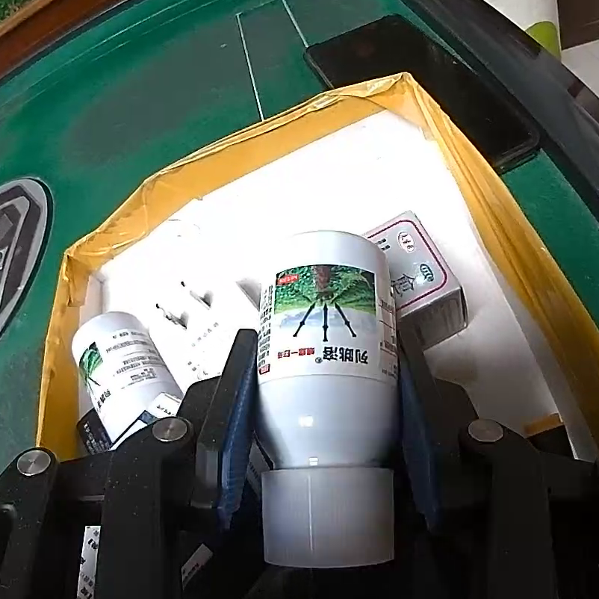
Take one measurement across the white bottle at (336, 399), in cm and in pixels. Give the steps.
True size ≈ 3.0 cm
Edge pixels: (259, 399), (397, 399)
Size in pixels = 397 − 259 = 138 px
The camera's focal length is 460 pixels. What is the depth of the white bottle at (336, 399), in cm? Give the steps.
Depth = focal length × true size ÷ size in pixels = 460 × 3.0 ÷ 138 = 10.0 cm
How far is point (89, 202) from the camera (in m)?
0.281
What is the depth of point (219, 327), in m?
0.157
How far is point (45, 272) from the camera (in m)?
0.254
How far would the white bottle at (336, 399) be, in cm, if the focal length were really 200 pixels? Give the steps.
Depth = focal length × true size ÷ size in pixels = 200 × 3.0 ÷ 138 = 4.3 cm
